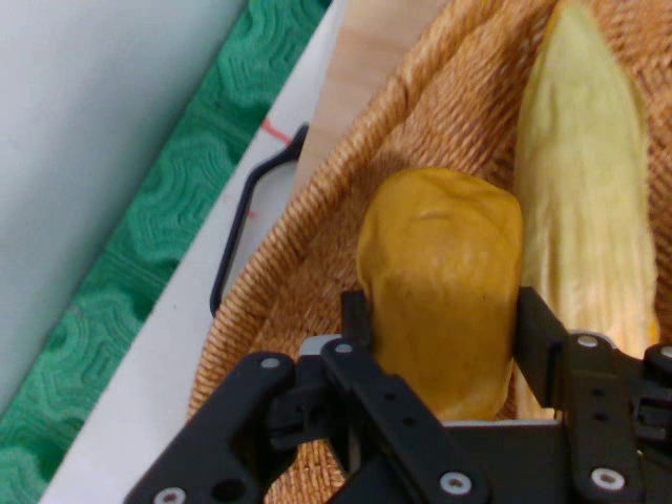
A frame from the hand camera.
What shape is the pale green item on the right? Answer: Long and tapered to a point
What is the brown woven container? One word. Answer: Basket
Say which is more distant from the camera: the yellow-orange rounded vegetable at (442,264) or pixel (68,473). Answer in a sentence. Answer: The more distant is pixel (68,473).
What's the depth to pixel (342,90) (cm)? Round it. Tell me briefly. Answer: About 30 cm.
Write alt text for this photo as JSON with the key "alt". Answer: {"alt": "A black gripper around a yellow-orange rounded item in a woven basket, beside a pale green husked ear of corn"}
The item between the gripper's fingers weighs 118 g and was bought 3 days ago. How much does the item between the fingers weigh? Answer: It weighs 118 g.
